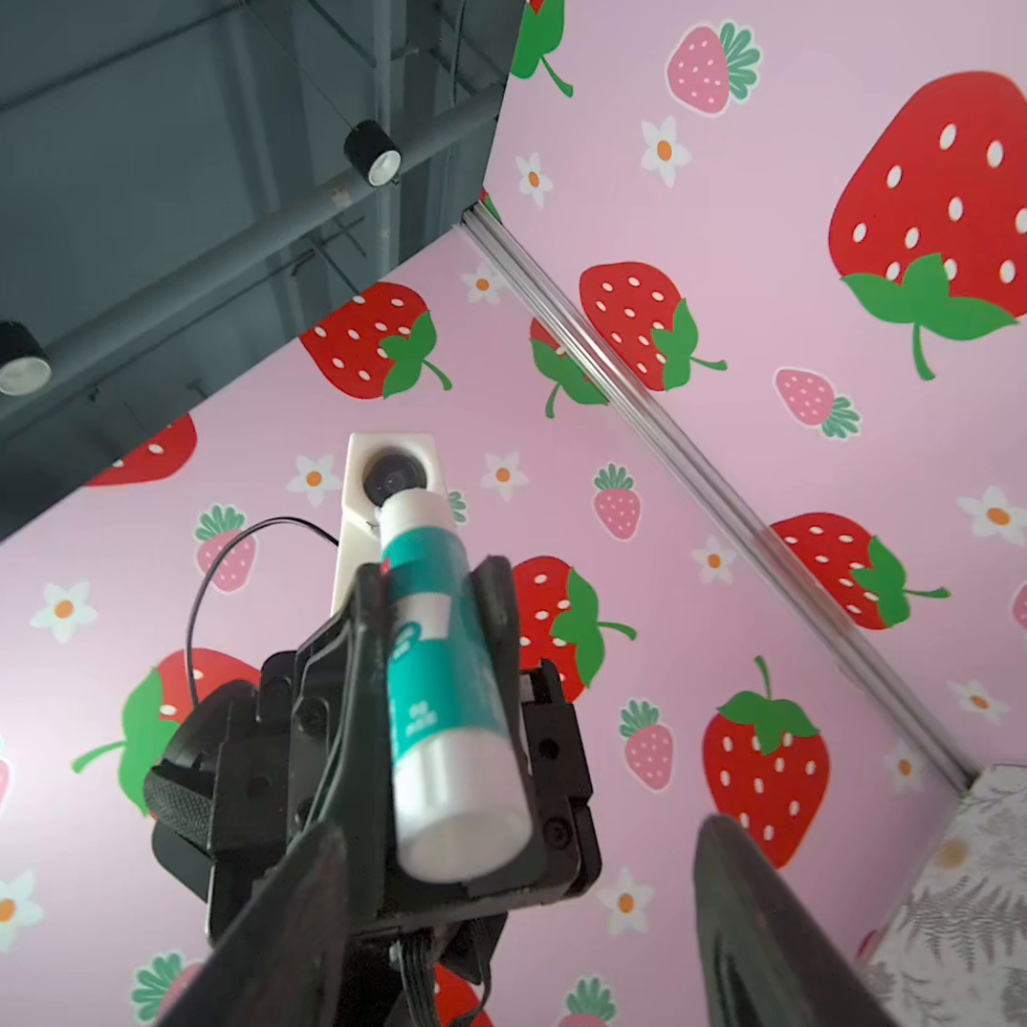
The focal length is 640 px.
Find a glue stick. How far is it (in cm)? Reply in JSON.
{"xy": [460, 797], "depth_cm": 9.9}
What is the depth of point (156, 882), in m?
0.650
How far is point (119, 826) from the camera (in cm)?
65.8
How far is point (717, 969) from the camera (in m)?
0.088
